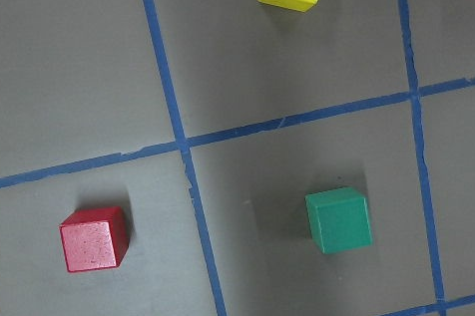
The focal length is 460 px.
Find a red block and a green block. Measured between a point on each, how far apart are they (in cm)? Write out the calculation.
Red block: pixel (95, 236), depth ~ 43.7 cm
Green block: pixel (338, 214), depth ~ 44.5 cm
Gap across the image ~ 23.3 cm
Depth gap = 44.5 - 43.7 = 0.8 cm
Total distance = sqrt(gap across the image**2 + depth gap**2) = sqrt(23.3**2 + 0.8**2) = 23.3 cm
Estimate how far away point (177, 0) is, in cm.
45.2
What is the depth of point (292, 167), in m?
0.486
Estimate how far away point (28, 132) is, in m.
0.468
